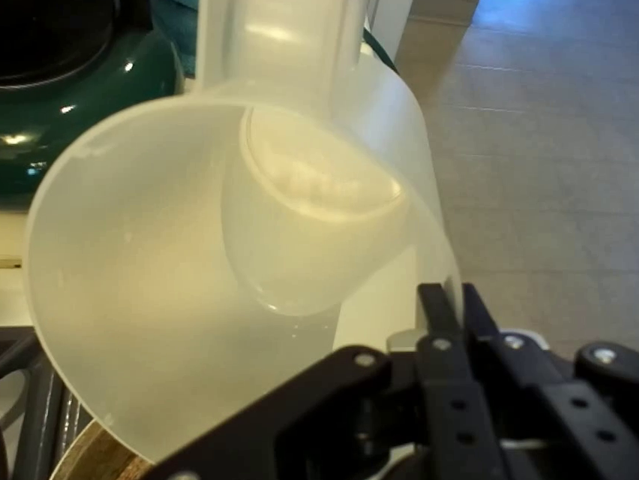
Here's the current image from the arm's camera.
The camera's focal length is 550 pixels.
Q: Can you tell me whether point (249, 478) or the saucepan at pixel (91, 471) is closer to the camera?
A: point (249, 478)
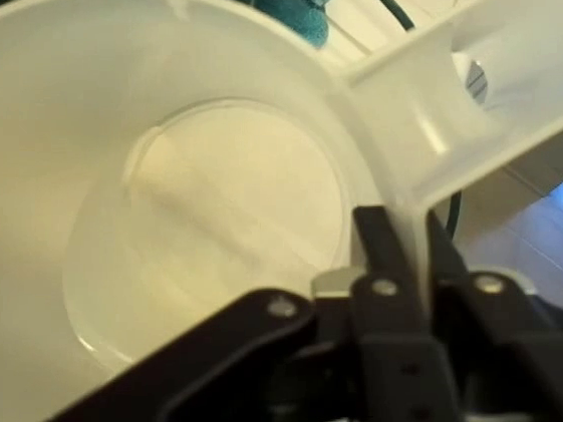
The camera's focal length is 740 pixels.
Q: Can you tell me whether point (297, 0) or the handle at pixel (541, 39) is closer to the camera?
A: the handle at pixel (541, 39)
